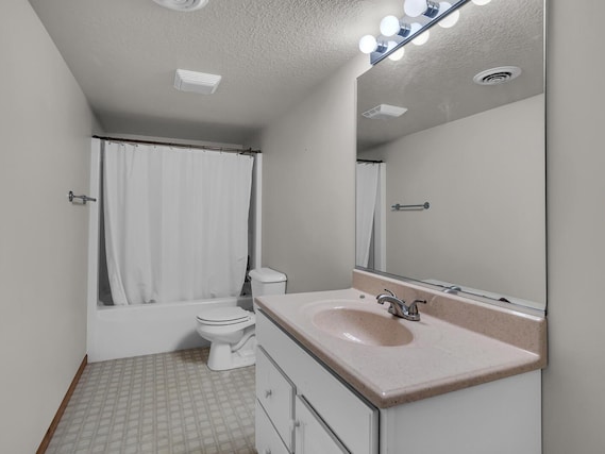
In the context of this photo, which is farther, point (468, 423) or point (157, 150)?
point (157, 150)

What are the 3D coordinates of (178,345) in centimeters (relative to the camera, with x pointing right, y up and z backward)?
(-115, -109, -301)

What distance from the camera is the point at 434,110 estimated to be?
1403 mm

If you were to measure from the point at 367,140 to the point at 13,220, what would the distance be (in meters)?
1.64

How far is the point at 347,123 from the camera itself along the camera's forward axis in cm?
194

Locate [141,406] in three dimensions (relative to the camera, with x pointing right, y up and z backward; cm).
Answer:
(-103, -116, -209)

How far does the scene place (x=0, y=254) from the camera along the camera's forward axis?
1.20 m

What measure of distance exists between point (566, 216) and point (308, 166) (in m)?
1.69

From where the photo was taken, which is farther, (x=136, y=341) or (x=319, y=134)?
(x=136, y=341)

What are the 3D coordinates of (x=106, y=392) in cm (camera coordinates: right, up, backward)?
(-136, -115, -225)

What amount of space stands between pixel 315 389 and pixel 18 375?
1291 millimetres

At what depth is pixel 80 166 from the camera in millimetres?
2389

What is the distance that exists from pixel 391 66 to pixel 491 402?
1458 mm

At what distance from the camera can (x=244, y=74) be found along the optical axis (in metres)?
2.17

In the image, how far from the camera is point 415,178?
4.93 feet

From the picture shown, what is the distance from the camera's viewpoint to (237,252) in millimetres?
3431

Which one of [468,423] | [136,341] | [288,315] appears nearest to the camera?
[468,423]

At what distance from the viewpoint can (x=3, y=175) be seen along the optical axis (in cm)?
120

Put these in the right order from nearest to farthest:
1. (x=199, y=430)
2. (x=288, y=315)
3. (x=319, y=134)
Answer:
(x=288, y=315) < (x=199, y=430) < (x=319, y=134)

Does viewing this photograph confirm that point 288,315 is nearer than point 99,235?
Yes

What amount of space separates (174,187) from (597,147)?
307 cm

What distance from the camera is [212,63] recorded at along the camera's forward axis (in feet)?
6.60

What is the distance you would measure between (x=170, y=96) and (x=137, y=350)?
217 centimetres
